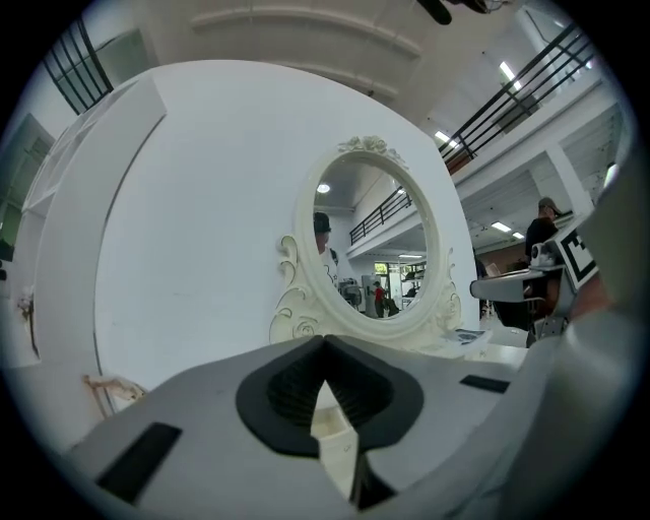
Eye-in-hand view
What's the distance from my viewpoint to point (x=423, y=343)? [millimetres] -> Relative to the camera, point (x=423, y=343) sits at a depth of 391 millimeters.
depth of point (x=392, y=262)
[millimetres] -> In this image, the depth of point (x=392, y=262) is roughly 462 millimeters.
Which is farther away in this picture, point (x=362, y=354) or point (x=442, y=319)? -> Out of point (x=362, y=354) and point (x=442, y=319), the one further from the camera is point (x=442, y=319).
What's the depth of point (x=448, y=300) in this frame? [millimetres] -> Relative to the camera, point (x=448, y=300) sits at a depth of 447 millimeters.
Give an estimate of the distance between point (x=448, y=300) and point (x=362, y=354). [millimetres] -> Taking depth into account, point (x=448, y=300) and point (x=362, y=354) are 572 millimeters apart.
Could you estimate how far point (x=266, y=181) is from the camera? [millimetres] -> Relative to the camera, point (x=266, y=181) sits at a depth of 410 millimeters.
